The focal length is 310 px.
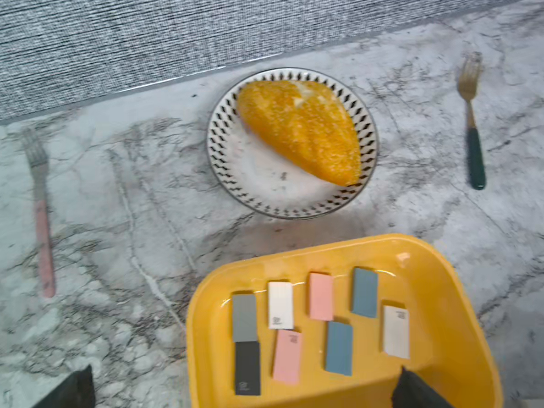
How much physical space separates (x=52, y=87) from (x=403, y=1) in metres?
0.537

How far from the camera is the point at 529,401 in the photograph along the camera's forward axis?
30.7 cm

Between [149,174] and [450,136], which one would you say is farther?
[450,136]

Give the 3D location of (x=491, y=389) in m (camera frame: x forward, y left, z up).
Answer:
(0.253, -0.166, -0.133)

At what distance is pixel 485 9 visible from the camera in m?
0.521

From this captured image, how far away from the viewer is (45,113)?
1.332 feet

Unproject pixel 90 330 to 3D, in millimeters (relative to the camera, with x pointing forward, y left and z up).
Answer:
(302, 194, -126)

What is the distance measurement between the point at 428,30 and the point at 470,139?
18.7cm

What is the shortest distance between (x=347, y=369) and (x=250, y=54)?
42.0 centimetres

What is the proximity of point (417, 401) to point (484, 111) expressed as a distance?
0.461 meters

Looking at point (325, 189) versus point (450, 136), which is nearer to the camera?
point (325, 189)

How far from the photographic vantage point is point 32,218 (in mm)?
344

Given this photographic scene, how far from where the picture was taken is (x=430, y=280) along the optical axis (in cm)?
31.0

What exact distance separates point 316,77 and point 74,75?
1.116 ft

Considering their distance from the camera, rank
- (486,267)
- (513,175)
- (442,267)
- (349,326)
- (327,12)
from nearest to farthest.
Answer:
(442,267)
(349,326)
(486,267)
(513,175)
(327,12)

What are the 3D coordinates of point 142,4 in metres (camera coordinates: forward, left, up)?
(0.380, 0.166, 0.238)

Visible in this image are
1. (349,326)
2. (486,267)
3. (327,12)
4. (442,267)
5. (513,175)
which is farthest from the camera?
(327,12)

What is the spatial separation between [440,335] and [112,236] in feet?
1.170

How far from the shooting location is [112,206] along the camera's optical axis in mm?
357

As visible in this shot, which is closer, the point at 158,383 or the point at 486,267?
the point at 158,383

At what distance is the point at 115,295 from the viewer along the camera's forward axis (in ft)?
1.044

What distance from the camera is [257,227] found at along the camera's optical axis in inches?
14.20

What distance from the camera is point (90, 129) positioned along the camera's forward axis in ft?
1.306
